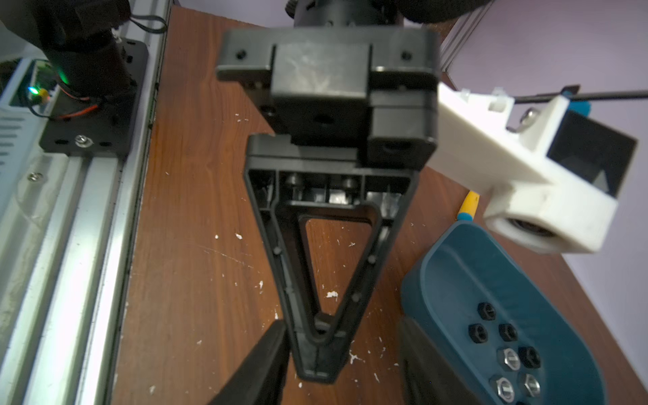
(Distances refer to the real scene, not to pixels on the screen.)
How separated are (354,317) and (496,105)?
10.4 centimetres

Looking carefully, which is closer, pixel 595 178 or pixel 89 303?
pixel 595 178

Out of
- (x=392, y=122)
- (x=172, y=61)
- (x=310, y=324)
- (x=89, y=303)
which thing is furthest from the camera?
(x=172, y=61)

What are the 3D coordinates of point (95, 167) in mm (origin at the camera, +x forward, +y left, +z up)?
(270, 287, 40)

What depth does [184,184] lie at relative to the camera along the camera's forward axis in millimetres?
289

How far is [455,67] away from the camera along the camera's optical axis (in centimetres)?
69.6

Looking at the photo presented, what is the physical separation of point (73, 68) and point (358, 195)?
0.375m

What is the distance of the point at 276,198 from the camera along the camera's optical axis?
90 mm

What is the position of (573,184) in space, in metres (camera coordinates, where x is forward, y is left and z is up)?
(0.087, -0.091, 0.007)

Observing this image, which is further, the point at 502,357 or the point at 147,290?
the point at 502,357

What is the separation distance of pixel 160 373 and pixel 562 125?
316 millimetres

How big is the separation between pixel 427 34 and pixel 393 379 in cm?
30.0

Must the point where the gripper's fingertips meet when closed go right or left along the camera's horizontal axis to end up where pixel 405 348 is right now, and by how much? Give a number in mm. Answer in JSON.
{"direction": "right", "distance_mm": 20}

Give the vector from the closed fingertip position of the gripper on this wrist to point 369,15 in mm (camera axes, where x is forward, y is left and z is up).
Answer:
(11, -11, 133)

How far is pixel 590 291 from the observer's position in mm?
444

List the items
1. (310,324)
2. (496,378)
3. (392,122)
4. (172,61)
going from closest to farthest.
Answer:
1. (392,122)
2. (310,324)
3. (496,378)
4. (172,61)

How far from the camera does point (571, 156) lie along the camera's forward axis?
0.089 metres

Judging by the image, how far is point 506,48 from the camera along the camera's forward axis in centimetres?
57.1

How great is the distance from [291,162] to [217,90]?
0.392 meters

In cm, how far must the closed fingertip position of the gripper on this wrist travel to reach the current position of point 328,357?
1.1

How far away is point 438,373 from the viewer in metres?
0.064

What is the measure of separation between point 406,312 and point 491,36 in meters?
0.706

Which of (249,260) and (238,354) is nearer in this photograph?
(238,354)

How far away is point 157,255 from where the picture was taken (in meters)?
0.242

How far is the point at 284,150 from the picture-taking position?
8.9cm

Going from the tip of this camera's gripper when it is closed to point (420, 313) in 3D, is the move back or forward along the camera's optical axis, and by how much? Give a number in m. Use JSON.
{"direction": "forward", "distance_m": 0.158}

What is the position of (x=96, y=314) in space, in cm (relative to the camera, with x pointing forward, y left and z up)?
(21.0, 22.1, -9.5)
